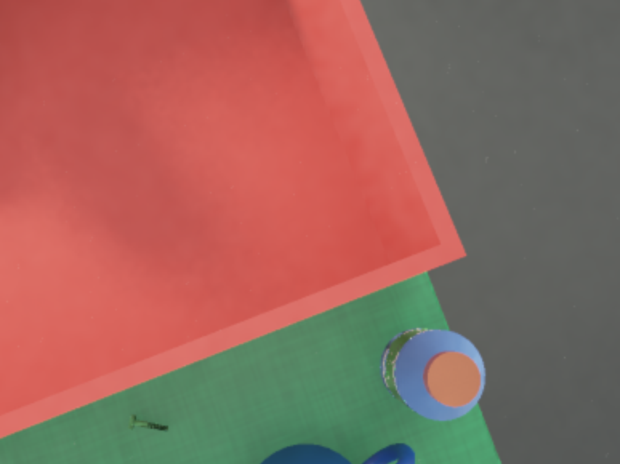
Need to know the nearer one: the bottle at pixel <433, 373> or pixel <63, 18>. The bottle at pixel <433, 373>.
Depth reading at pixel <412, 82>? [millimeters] About 1473 mm.
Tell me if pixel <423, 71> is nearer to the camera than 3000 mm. Yes.
